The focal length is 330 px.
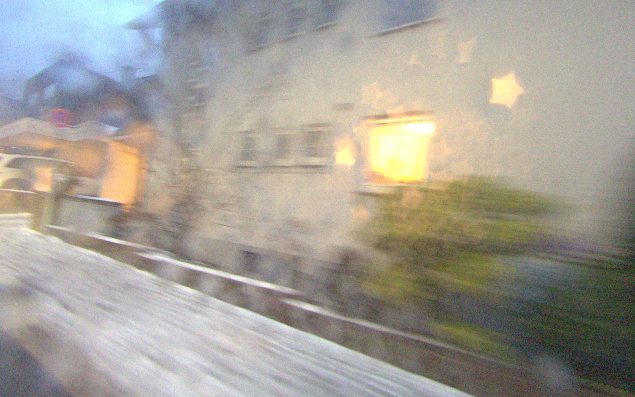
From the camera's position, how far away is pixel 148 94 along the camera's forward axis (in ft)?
20.4

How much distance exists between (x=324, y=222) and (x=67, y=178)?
6486 millimetres

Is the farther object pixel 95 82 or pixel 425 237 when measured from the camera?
pixel 95 82

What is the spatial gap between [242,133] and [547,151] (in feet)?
19.8

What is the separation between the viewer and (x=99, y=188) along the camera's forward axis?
1263cm

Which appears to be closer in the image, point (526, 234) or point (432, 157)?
point (526, 234)

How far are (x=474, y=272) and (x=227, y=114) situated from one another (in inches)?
280

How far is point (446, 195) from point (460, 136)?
2.09 metres

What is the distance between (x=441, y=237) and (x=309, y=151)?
161 inches

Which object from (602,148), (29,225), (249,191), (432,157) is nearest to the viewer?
(602,148)

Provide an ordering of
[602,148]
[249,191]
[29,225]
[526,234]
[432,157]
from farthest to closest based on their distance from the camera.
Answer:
[29,225] → [249,191] → [432,157] → [602,148] → [526,234]

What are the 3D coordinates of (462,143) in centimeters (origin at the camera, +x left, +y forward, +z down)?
(-213, 485, -92)

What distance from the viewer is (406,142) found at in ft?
18.1

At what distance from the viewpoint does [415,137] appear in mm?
5413

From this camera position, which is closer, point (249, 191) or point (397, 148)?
point (397, 148)

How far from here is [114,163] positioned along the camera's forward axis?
40.7 ft

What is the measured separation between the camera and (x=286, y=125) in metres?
6.89

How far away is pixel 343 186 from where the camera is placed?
6011 millimetres

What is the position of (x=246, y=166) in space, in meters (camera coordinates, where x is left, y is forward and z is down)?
(1.71, 7.71, -0.92)

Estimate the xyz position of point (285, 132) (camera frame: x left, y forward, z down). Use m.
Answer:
(0.70, 6.96, -1.53)

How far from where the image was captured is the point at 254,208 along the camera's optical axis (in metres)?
7.33

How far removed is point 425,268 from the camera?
3.82 meters

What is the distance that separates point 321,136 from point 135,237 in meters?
4.31
